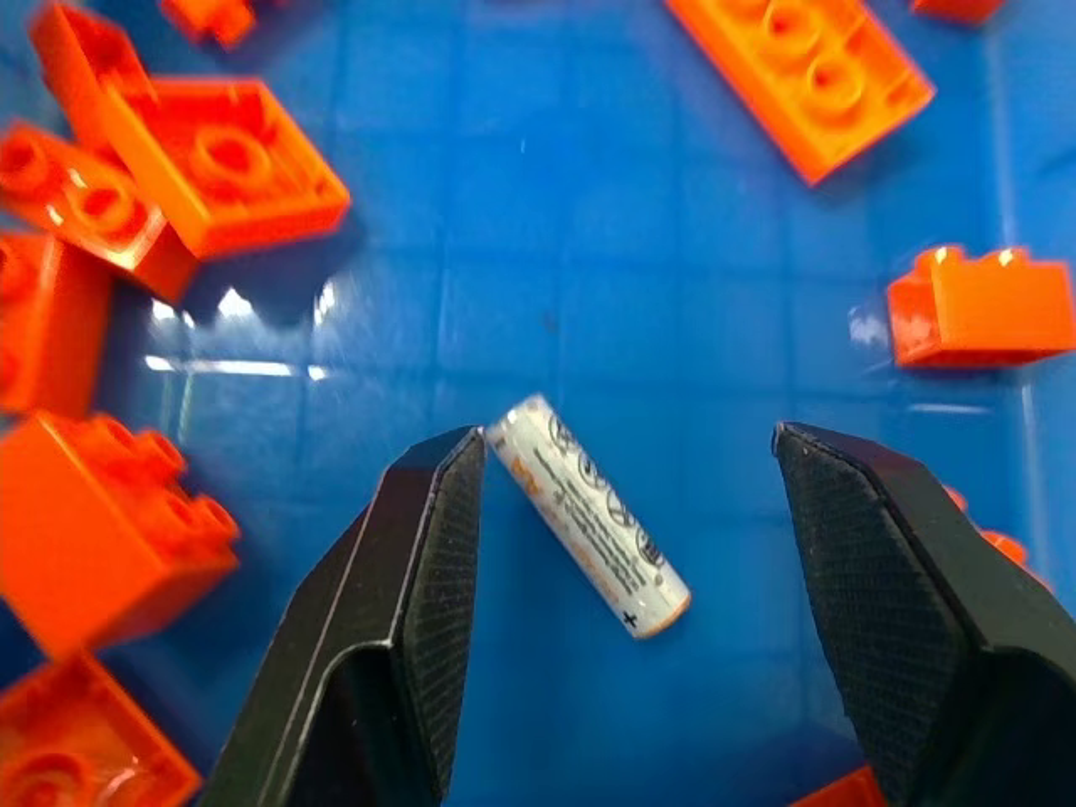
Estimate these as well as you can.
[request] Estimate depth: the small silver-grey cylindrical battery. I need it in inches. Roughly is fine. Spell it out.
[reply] five inches
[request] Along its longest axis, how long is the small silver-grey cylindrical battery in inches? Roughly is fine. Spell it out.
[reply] two inches
